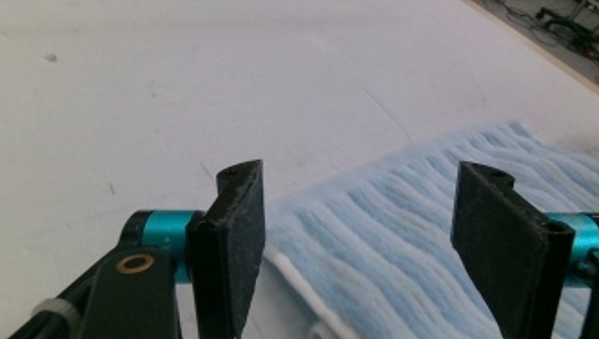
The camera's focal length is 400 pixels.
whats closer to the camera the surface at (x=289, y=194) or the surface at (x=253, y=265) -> The surface at (x=253, y=265).
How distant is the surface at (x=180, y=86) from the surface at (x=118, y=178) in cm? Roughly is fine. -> My estimate is 8 cm.
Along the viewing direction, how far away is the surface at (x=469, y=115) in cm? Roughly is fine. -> 32 cm.
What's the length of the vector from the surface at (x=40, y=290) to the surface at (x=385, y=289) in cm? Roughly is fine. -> I'd say 14 cm.
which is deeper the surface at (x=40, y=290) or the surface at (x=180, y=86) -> Looks like the surface at (x=180, y=86).
